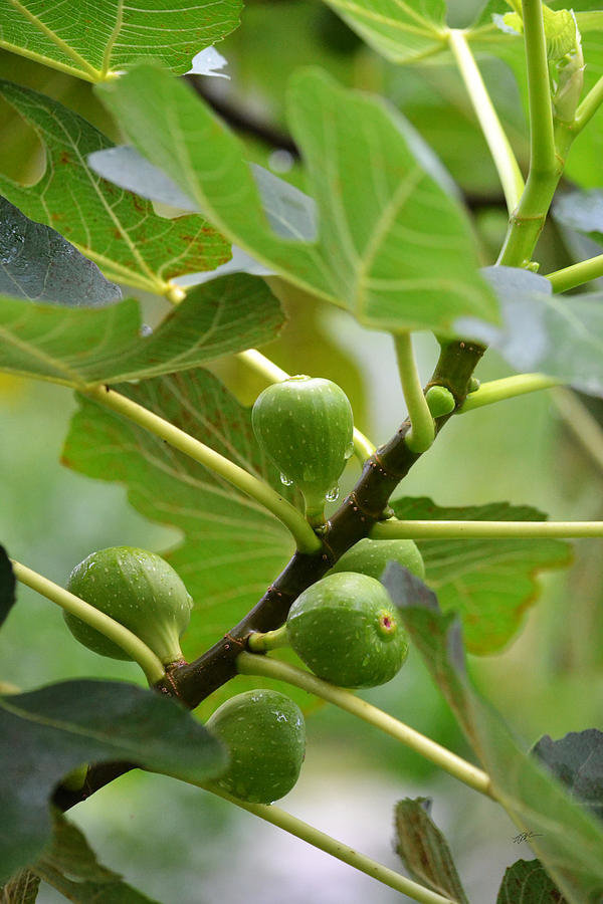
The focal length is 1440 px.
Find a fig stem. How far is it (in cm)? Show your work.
Pixel: (369, 717)
Edges: (240, 653), (489, 781)
Apparent size = √((489 - 240)² + (781 - 653)²) = 280 px
True size ≈ 8.8 cm
Depth = focal length · true size / apparent size = 1440 · 8.8 / 280 = 45.3 cm
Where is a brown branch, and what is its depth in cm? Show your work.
Pixel: (303, 566)
Edges: (69, 807), (483, 349)
Apparent size = √((483 - 69)² + (807 - 349)²) = 617 px
True size ≈ 21.0 cm
Depth = focal length · true size / apparent size = 1440 · 21.0 / 617 = 49.0 cm
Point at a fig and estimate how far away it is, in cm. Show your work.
Pixel: (306, 436)
Edges: (292, 377), (322, 518)
Apparent size = √((322 - 292)² + (518 - 377)²) = 144 px
True size ≈ 4.8 cm
Depth = focal length · true size / apparent size = 1440 · 4.8 / 144 = 48.0 cm
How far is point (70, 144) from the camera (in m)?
0.52
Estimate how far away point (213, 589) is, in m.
0.64
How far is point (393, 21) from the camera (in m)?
0.60
